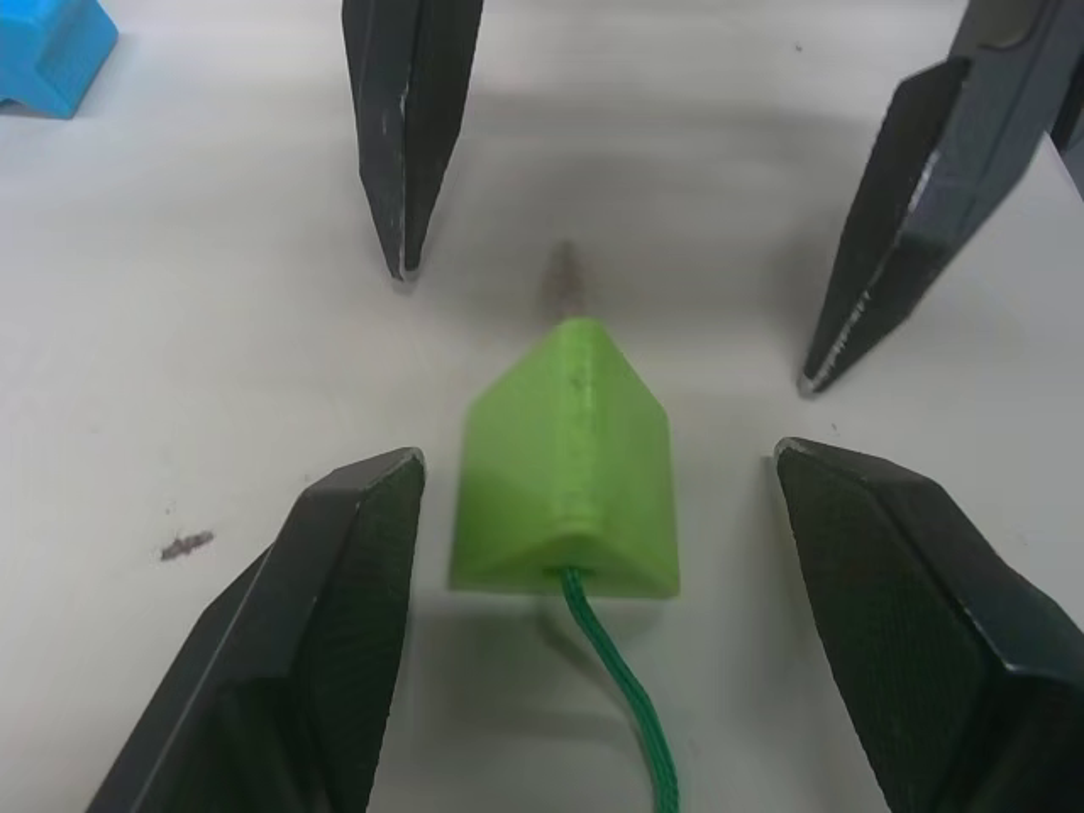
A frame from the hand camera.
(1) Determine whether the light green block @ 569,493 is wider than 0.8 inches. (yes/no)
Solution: yes
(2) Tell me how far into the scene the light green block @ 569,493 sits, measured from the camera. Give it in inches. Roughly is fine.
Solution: 3 inches
